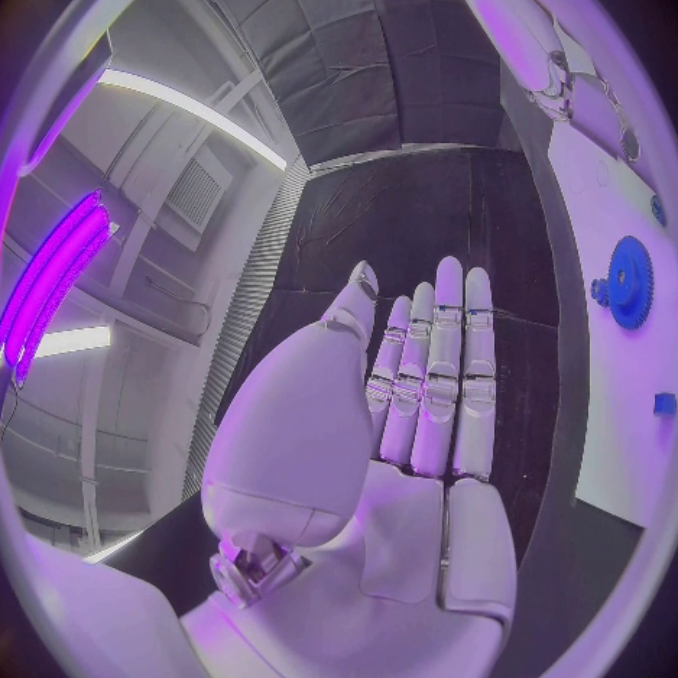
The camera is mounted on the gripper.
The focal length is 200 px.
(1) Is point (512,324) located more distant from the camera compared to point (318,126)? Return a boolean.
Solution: false
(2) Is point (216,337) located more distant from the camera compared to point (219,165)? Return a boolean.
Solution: false
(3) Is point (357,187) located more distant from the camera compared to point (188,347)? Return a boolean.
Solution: false
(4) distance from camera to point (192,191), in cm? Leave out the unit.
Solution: 142
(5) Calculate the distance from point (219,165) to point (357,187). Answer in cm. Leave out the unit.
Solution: 172
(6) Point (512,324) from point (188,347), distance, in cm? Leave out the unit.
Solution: 213
